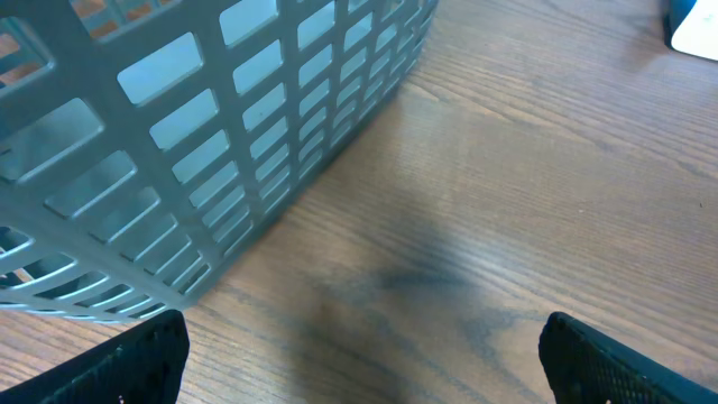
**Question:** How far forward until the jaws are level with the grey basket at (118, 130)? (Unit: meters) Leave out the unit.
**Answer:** 0.035

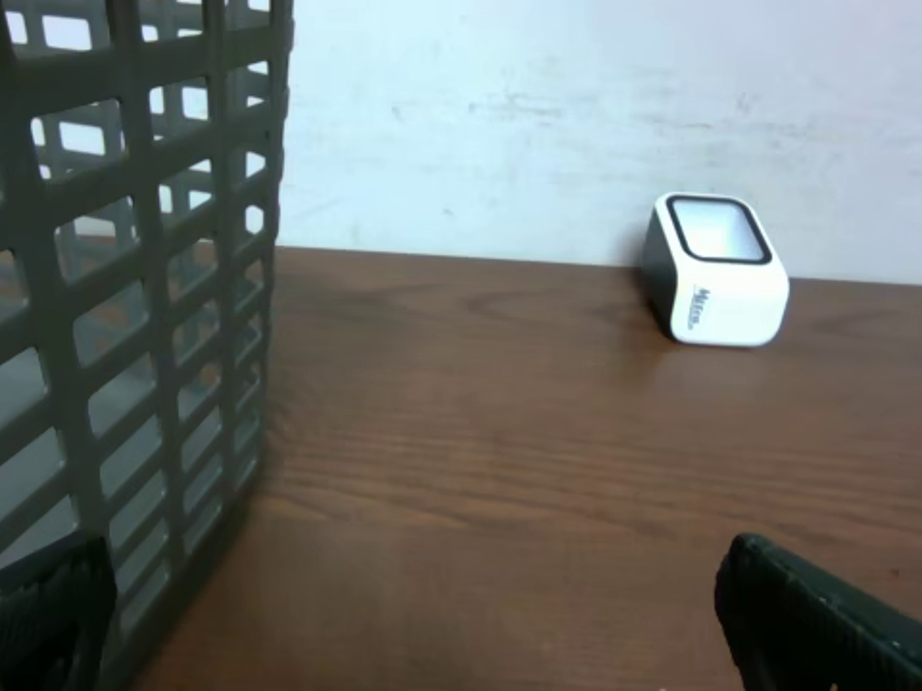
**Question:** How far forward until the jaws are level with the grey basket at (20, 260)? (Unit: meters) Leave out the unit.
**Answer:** 0.046

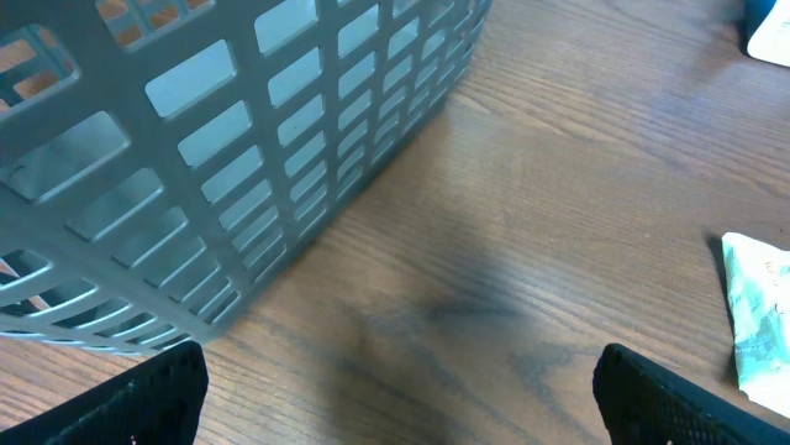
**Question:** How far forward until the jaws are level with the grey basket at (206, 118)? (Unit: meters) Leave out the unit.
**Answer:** 0.055

